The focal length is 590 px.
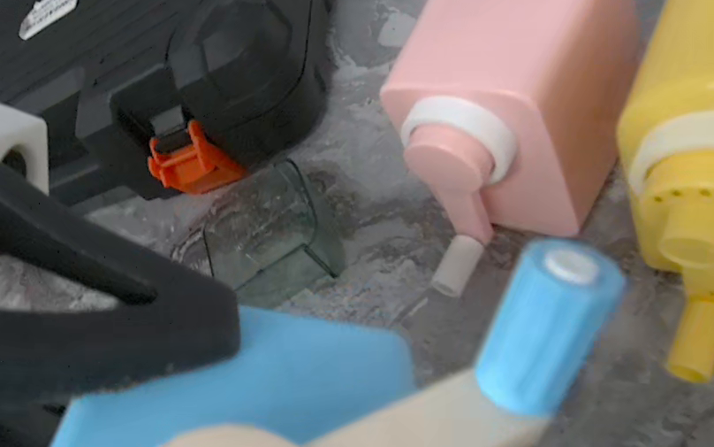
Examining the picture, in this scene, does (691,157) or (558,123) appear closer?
(691,157)

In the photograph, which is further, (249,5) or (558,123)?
(249,5)

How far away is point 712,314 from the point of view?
0.192 m

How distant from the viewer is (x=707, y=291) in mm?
191

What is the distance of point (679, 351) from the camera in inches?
7.51

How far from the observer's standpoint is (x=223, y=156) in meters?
0.325

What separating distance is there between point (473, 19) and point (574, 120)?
43mm

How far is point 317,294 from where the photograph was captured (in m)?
0.279

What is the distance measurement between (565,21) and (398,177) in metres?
0.113

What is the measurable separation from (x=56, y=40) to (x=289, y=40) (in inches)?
7.55

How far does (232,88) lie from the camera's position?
0.965 feet

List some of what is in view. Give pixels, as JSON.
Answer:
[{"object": "sharpener", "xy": [203, 412]}]

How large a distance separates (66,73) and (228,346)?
30.6 cm

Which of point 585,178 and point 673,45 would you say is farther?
point 585,178

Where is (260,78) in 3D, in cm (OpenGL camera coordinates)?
(-4.9, 6.5, -29.3)

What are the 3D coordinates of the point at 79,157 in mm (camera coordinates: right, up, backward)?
(-173, 40, -347)

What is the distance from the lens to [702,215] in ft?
0.524

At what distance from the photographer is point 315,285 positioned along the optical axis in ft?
0.926
